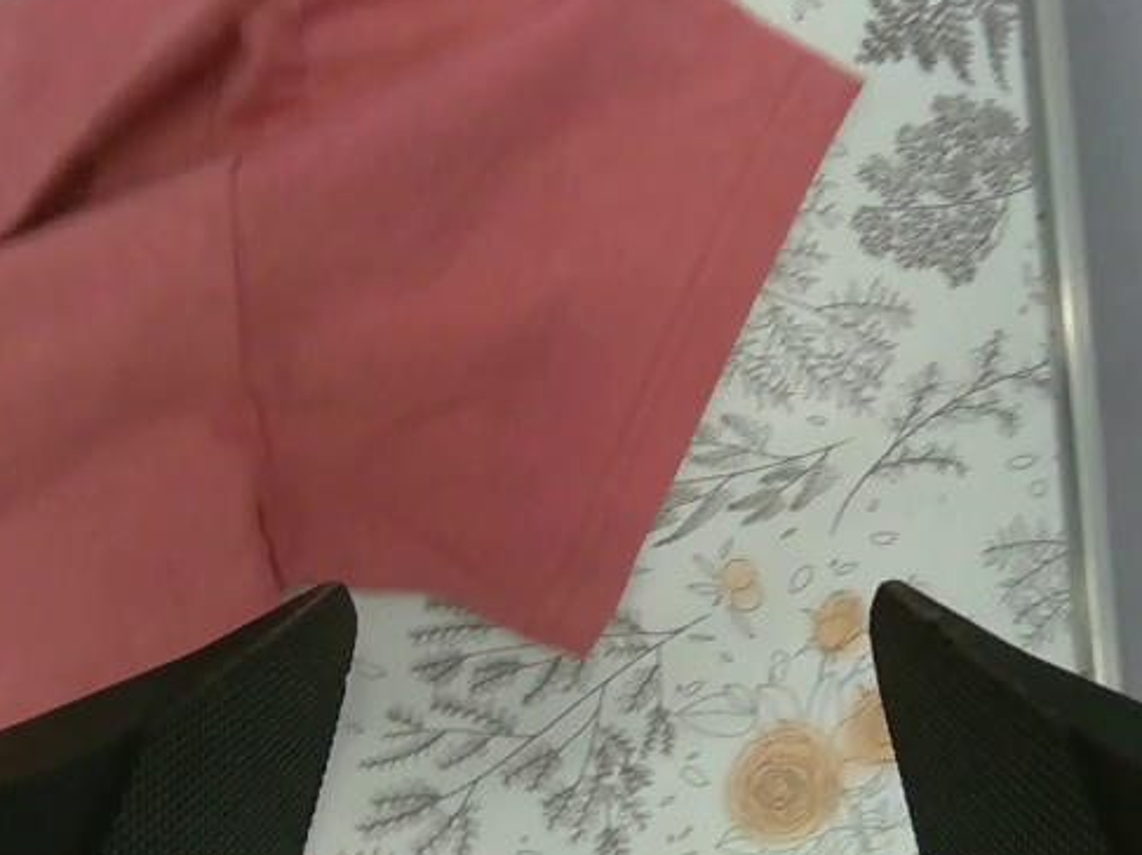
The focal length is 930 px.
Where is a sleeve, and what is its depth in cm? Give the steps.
Pixel: (494, 304)
Opposite edges: (261, 152), (723, 368)
Apparent size = sqrt((723 - 261)^2 + (368 - 152)^2) = 510 px
Actual size ≈ 14.3 cm
Distance = focal length * actual size / apparent size = 930 * 14.3 / 510 = 26.1 cm
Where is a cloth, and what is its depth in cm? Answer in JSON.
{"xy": [318, 245], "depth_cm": 25.3}
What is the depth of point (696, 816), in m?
0.291
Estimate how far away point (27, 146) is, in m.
0.235
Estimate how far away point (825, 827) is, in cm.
30.2
